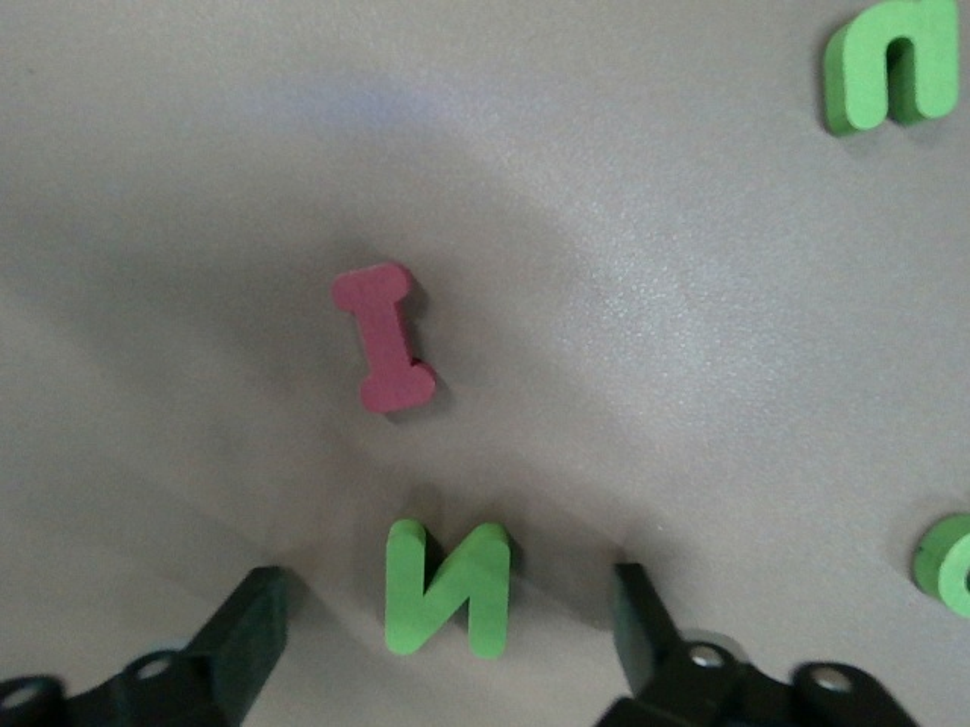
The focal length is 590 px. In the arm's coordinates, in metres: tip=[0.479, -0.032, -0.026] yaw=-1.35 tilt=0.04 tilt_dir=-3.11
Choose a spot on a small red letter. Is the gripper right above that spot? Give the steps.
Small red letter: at (399, 382)
Where the gripper would land: (449, 579)
Gap right in the image ≈ -0.008 m
Gap up in the image ≈ 0.060 m
Image right, in the arm's axes = (cos(yaw), sin(yaw)) = (cos(-1.35), sin(-1.35)) = (0.219, -0.976)
Image up, in the arm's axes = (-sin(yaw), cos(yaw)) = (0.976, 0.219)
Move = gap right × image right + gap up × image up = -0.008 × (0.219, -0.976) + 0.060 × (0.976, 0.219) = (0.057, 0.021) m
Goal = tip + move = (0.479, -0.032) + (0.057, 0.021) = (0.536, -0.011) m
Distance to move = √(0.057² + 0.021²) = 0.061 m
Lined up (within 0.02 m)? 0.061 ≥ 0.02, so no
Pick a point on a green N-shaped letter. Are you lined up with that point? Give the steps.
Green N-shaped letter: at (473, 574)
Where the gripper would land: (449, 579)
Gap right in the image ≈ 0.007 m
Gap up in the image ≈ 0.015 m
Image right, in the arm's axes = (cos(yaw), sin(yaw)) = (cos(-1.35), sin(-1.35)) = (0.219, -0.976)
Image up, in the arm's axes = (-sin(yaw), cos(yaw)) = (0.976, 0.219)
Move = gap right × image right + gap up × image up = 0.007 × (0.219, -0.976) + 0.015 × (0.976, 0.219) = (0.016, -0.004) m
Goal = tip + move = (0.479, -0.032) + (0.016, -0.004) = (0.495, -0.036) m
Distance to move = √(0.016² + (-0.004)²) = 0.016 m
Lined up (within 0.02 m)? 0.016 < 0.02, so yes
